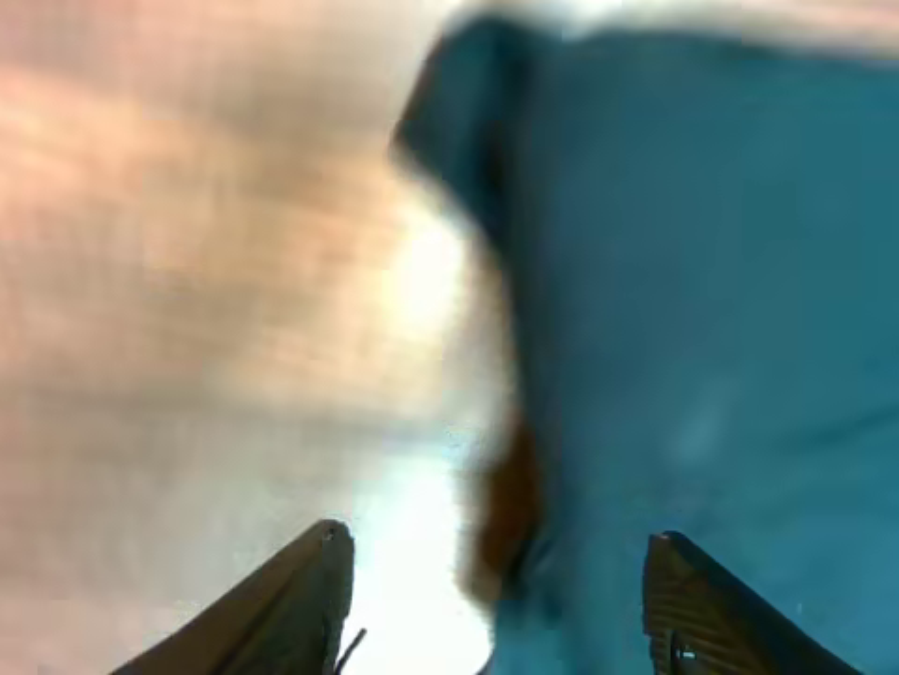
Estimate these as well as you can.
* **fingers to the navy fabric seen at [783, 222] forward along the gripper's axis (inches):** 4.2
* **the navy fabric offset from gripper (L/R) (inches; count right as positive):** 3.3
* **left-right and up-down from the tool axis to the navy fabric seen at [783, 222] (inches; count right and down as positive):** [3.3, -0.9]
